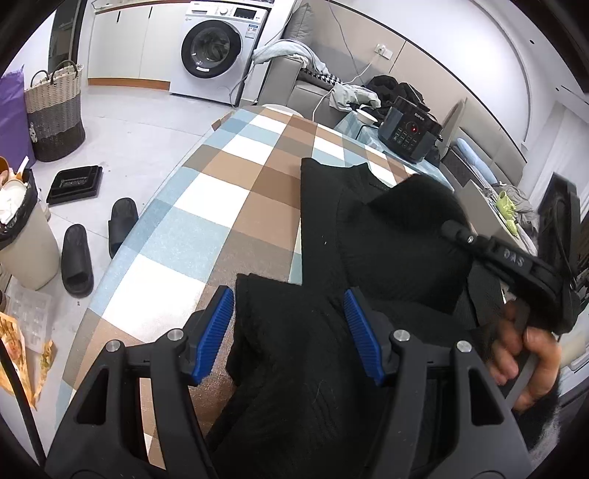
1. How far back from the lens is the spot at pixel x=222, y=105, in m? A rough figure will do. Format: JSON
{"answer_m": 1.7}
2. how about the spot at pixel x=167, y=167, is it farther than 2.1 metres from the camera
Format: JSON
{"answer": false}
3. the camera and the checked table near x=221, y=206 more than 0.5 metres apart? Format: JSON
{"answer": false}
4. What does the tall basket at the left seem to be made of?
It seems to be made of woven wicker or a similar fibre.
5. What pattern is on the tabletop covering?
checked, in brown, white and blue-grey
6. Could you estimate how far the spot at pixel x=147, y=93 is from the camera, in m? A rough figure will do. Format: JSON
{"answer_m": 1.6}
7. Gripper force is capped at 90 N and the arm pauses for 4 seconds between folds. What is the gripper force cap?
The gripper force is capped at 90 N.
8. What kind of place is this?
a room in a home
